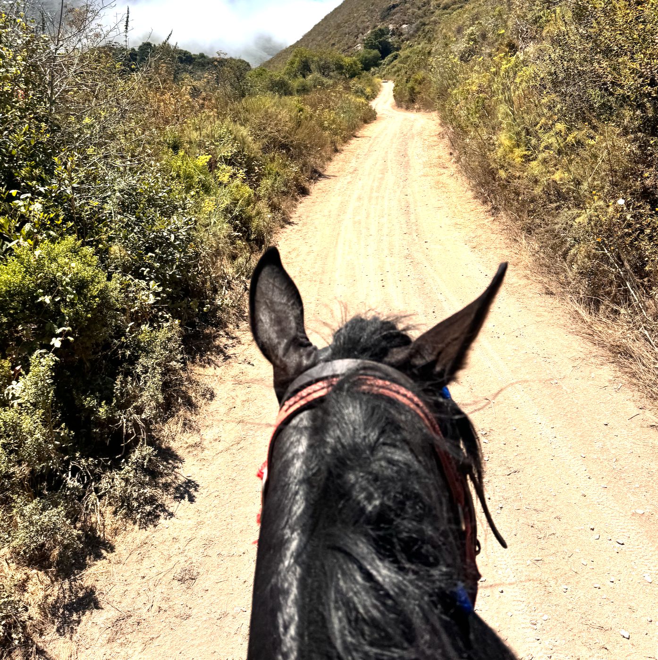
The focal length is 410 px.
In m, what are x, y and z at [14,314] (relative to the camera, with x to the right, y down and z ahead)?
(-2.27, -0.11, 2.93)

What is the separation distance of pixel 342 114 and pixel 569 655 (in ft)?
53.3

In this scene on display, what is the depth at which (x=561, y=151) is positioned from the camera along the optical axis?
519 cm

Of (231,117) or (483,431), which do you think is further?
(231,117)

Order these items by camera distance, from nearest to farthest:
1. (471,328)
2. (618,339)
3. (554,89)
(471,328) → (618,339) → (554,89)

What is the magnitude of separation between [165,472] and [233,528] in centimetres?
78

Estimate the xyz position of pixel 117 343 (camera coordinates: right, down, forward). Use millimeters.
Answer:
(-1867, 123, 3582)

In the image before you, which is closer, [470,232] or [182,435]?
[182,435]

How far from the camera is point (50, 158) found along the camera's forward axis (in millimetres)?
3775

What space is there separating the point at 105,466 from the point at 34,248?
5.96ft

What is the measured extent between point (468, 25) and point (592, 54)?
40.9ft

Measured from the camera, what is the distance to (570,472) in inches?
121

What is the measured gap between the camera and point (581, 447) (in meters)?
3.23

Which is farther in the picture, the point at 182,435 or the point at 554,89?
the point at 554,89

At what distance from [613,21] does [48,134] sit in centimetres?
613

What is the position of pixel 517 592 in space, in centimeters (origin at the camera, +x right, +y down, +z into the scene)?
(114, 158, 245)

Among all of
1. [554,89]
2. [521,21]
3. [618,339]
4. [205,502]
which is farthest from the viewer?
[521,21]

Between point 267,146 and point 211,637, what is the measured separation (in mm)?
9093

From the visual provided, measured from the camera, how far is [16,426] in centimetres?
265

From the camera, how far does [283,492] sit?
34.9 inches

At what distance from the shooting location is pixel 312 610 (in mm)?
689

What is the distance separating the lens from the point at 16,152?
3.44 meters

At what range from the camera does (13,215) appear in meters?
3.34
